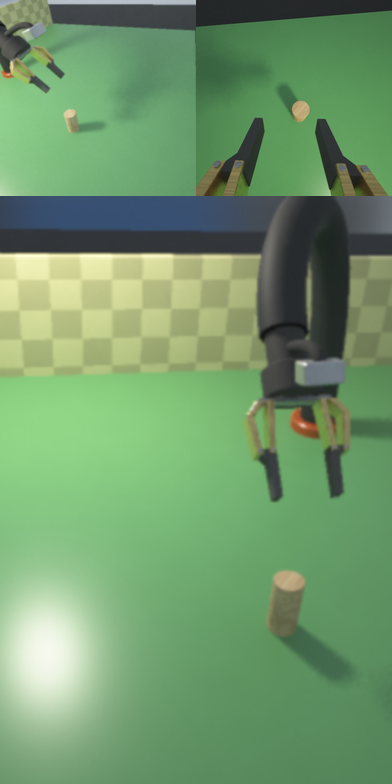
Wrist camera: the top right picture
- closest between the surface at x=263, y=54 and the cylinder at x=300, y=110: the cylinder at x=300, y=110
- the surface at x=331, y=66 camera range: 33.9 centimetres
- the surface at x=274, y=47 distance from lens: 36.2 centimetres
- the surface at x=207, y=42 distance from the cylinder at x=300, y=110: 42.0 centimetres
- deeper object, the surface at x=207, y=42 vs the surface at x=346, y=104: the surface at x=207, y=42
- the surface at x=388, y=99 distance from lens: 30.7 centimetres
